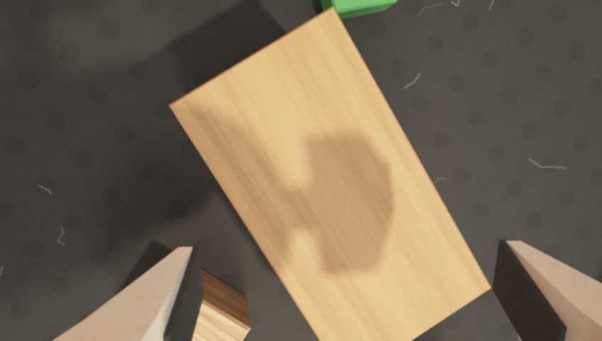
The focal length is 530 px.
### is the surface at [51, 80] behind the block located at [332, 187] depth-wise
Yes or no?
Yes.

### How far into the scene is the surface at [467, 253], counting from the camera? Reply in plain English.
The surface at [467, 253] sits 16.4 centimeters from the camera.

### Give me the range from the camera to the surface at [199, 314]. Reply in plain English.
From the lens, the surface at [199, 314] is about 19.6 centimeters away.

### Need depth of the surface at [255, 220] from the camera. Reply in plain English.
The surface at [255, 220] appears at a camera distance of 15.4 centimeters.

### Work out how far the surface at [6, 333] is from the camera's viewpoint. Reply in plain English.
The camera sees the surface at [6, 333] at a depth of 22.3 centimeters.

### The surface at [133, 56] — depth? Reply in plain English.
In camera coordinates, the surface at [133, 56] has a depth of 21.9 centimeters.

